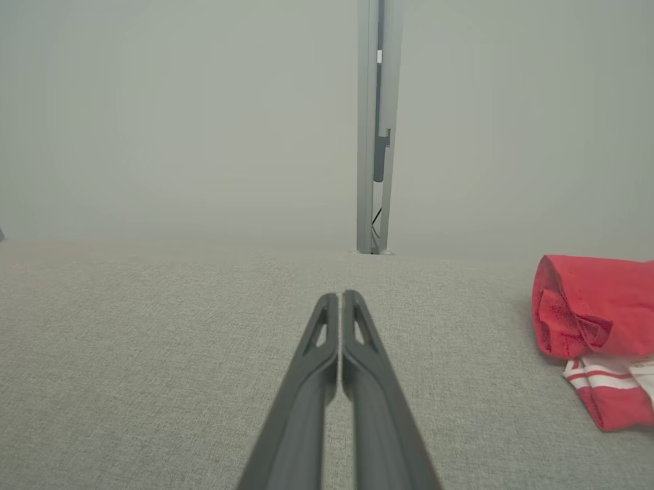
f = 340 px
Input: At what distance from the camera does the spot at (57, 412) appear?
Output: Looks like 0.223 metres.
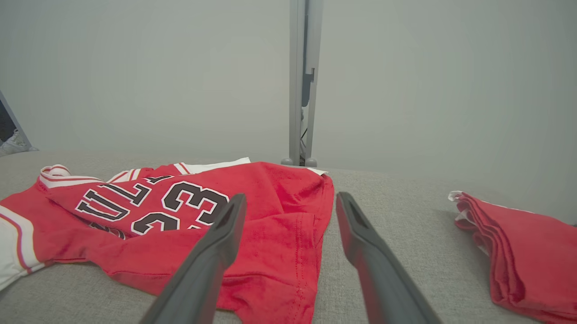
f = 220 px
Input: At what distance from the camera does the spot at (58, 279) appear?
Output: Looks like 0.192 metres.
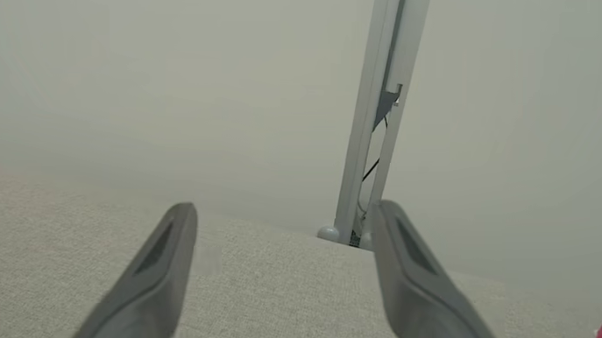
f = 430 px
Input: At what distance from the camera does the spot at (394, 275) appear?
Output: Looks like 0.088 metres.
